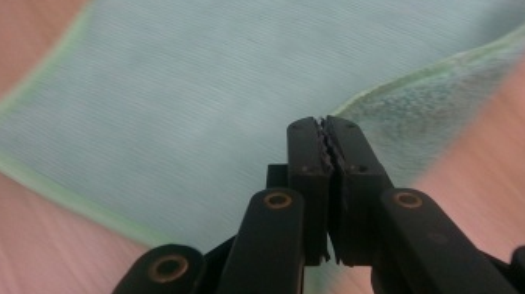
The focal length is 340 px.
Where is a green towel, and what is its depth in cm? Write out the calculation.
Position in the image: (237, 36)
Edge pixels: (10, 95), (488, 95)
Span in the image = 488 - 10 = 478 px
Actual span ≈ 25.0 cm
Distance = focal length × actual span / span in the image = 340 × 25.0 / 478 = 17.8 cm
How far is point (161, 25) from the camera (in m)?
0.191
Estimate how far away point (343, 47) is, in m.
0.183
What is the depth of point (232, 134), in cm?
16.8
